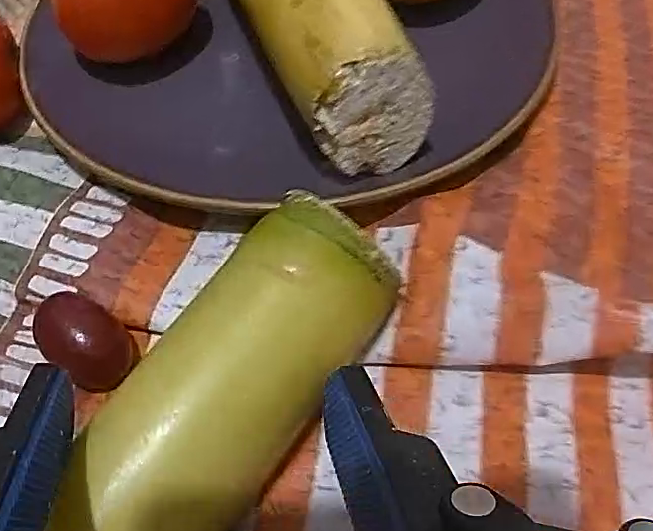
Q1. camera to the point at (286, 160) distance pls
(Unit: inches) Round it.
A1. Approx. 7 in

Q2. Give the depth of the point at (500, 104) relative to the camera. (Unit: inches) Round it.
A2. Approx. 7 in

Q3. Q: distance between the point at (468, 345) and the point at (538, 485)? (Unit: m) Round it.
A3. Approx. 0.04 m

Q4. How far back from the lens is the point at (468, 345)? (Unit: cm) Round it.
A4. Approx. 14 cm

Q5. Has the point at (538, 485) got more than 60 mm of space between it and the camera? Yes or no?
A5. Yes

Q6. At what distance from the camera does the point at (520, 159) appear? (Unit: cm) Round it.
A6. Approx. 17 cm

